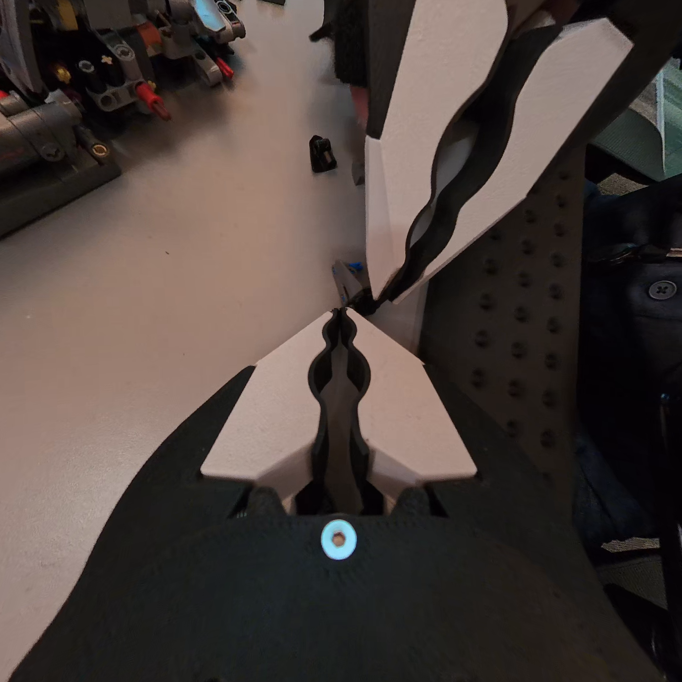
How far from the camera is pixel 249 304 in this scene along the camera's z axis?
144 mm

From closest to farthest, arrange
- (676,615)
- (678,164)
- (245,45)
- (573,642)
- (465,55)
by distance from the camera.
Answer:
(573,642) → (465,55) → (676,615) → (245,45) → (678,164)

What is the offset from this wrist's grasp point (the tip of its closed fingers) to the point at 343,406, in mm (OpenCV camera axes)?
(1, 49, -4)

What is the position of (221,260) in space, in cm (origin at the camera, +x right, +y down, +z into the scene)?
(-6.0, -4.0, 14.3)

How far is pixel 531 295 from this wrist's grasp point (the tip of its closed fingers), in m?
0.113

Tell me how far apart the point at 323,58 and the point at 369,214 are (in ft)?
0.491

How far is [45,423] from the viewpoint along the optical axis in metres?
0.114

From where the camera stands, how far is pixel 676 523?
135 mm

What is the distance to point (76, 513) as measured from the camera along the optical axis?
113mm

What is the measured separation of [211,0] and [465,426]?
20.0 cm

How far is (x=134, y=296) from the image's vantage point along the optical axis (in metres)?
0.130

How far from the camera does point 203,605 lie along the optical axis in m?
0.042

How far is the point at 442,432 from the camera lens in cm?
7.2

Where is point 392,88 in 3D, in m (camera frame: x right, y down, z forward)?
(0.014, -0.069, 0.079)

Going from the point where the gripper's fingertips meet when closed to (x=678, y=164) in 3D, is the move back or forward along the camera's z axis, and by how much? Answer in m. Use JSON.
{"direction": "forward", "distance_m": 1.410}

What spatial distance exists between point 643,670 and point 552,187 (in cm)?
22.8

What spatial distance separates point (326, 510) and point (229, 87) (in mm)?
229

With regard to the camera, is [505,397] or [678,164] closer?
[505,397]

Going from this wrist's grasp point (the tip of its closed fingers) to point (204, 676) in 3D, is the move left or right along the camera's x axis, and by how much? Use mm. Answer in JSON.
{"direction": "left", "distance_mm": 17}

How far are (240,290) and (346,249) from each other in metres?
0.063

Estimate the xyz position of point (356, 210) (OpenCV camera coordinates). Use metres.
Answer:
(0.009, -0.077, 0.169)

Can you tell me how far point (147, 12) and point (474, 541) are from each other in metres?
0.213

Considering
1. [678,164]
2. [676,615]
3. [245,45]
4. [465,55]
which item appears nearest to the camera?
[465,55]

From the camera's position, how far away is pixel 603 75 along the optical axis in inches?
3.22

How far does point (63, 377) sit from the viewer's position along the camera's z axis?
0.118 m

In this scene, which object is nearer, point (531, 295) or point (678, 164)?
point (531, 295)
